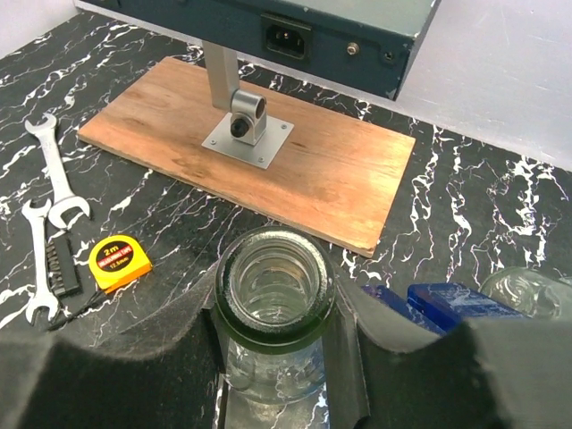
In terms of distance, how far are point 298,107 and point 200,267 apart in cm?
30.1

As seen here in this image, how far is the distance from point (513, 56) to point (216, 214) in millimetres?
443

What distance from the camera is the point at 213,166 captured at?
1.704ft

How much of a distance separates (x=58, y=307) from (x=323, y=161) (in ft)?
1.192

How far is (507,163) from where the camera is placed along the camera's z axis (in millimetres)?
577

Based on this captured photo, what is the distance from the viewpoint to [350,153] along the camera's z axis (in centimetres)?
55.1

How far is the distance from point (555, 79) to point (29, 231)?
2.281 ft

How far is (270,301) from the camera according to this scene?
0.419 ft

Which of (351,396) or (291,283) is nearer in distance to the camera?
(351,396)

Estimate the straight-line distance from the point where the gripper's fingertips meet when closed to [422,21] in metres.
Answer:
0.150

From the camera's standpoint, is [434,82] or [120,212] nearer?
[120,212]

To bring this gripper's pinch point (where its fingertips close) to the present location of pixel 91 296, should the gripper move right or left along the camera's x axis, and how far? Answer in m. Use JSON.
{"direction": "left", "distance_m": 0.198}

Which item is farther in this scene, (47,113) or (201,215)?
(47,113)

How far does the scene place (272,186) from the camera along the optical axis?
506 millimetres

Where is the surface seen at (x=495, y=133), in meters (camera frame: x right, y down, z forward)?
(0.323, -0.125, 0.597)

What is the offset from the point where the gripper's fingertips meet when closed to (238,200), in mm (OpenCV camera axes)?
(-52, -37, 344)

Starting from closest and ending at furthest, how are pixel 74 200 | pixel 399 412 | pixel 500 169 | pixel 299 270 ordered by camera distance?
pixel 399 412 → pixel 299 270 → pixel 74 200 → pixel 500 169

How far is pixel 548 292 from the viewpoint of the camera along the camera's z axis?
0.368 metres

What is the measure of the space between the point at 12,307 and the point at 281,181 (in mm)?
334

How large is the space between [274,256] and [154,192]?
41.4 cm

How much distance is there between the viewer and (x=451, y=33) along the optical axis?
526mm

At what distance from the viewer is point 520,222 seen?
20.10 inches

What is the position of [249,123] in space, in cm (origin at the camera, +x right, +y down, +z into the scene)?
(-4.7, -11.9, 50.8)

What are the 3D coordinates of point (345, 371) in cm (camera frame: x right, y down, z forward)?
(1.3, 3.4, 8.4)

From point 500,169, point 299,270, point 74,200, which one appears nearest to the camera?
point 299,270

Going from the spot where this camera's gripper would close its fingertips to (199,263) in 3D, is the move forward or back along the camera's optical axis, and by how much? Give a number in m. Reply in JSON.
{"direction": "forward", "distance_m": 0.296}

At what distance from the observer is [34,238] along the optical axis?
0.449 meters
